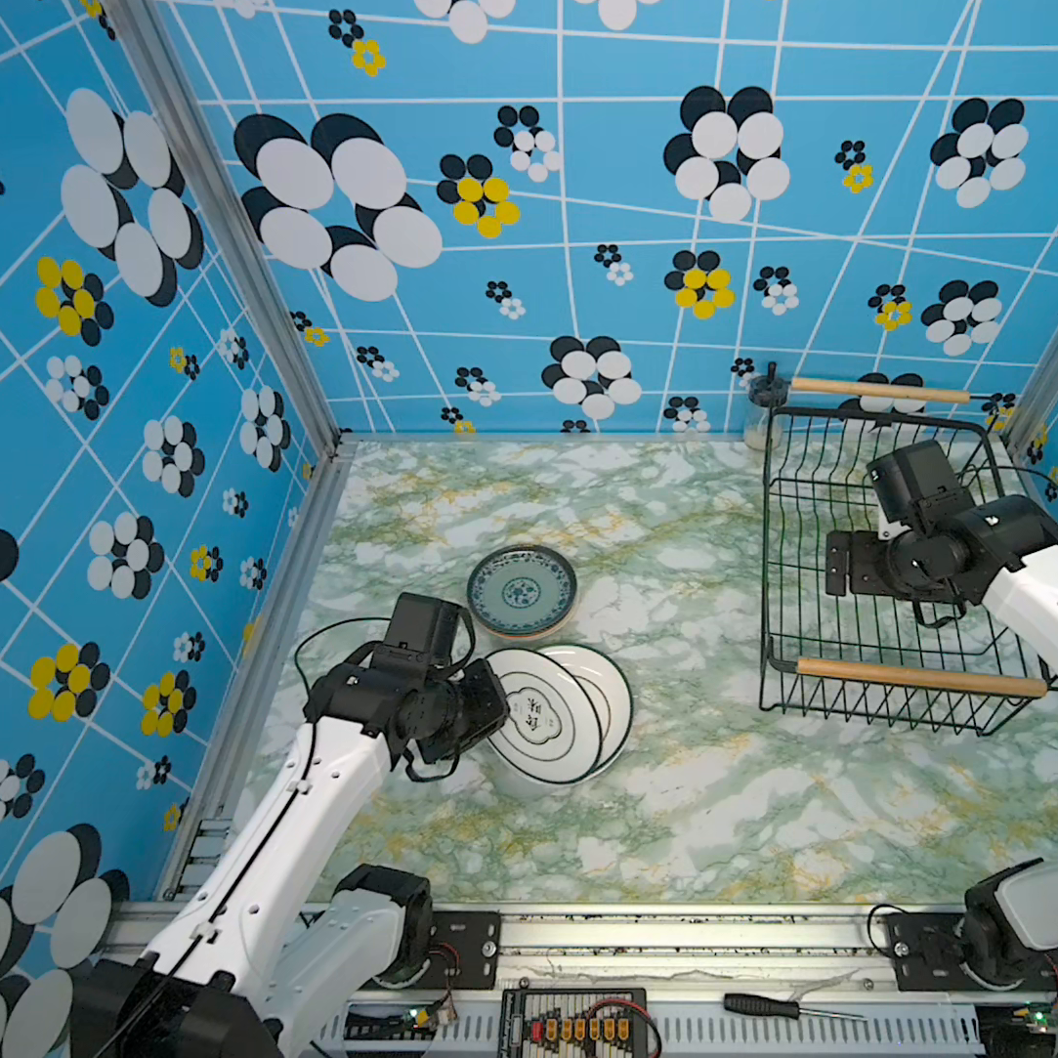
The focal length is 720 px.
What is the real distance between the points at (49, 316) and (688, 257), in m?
0.737
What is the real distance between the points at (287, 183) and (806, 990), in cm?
111.1
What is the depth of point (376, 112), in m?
0.866
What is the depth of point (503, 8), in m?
0.786
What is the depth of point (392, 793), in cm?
86.2
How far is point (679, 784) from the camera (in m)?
0.866
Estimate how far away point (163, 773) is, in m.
0.851
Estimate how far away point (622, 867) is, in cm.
80.6
